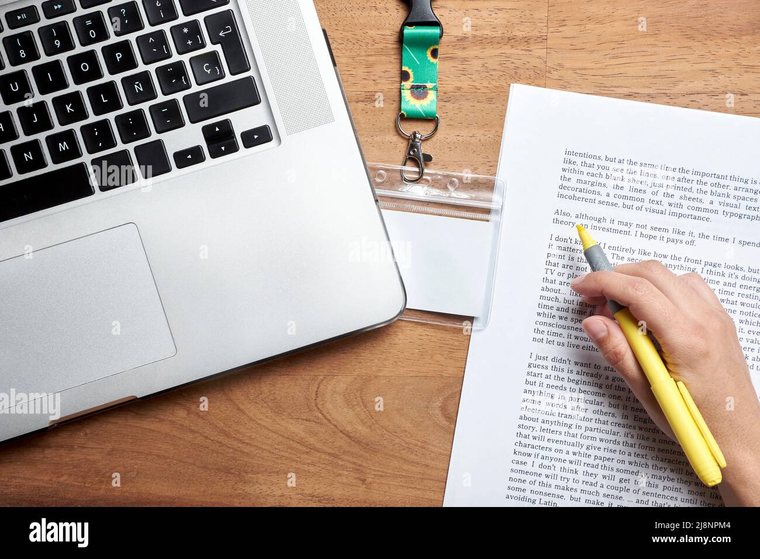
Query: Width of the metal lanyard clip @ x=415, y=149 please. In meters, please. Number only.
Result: 0.015
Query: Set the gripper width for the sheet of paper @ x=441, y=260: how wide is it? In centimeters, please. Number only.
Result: 7.8
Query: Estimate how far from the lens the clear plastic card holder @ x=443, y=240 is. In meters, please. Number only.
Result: 0.381
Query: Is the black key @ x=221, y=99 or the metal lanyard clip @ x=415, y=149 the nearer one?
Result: black key
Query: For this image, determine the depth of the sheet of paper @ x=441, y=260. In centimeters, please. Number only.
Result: 38.0
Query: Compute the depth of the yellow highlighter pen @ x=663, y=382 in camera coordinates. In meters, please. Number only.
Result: 0.349
